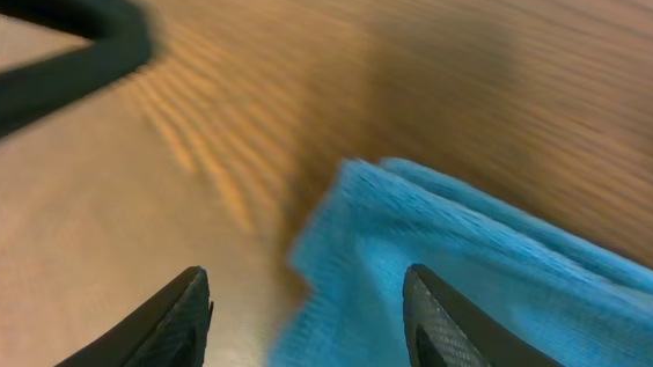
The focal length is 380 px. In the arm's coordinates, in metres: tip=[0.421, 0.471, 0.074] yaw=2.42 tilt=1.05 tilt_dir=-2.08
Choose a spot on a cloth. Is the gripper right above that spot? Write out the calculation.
Cloth: pixel (580, 302)
Going straight down, the gripper lands at: (363, 337)
Error right in the picture ≈ 0.080 m
Error up in the picture ≈ 0.008 m
Picture right, in the arm's axes = (cos(yaw), sin(yaw)) = (cos(2.42), sin(2.42)) = (-0.751, 0.661)
Picture up, in the arm's axes = (-sin(yaw), cos(yaw)) = (-0.661, -0.751)
Move = error right × picture right + error up × picture up = 0.080 × (-0.751, 0.661) + 0.008 × (-0.661, -0.751) = (-0.065, 0.047) m
Target = tip + move = (0.421, 0.471) + (-0.065, 0.047) = (0.356, 0.518) m
Length of the move = √((-0.065)² + 0.047²) = 0.080 m
Lined up (within 0.02 m)? 0.080 ≥ 0.02, so no
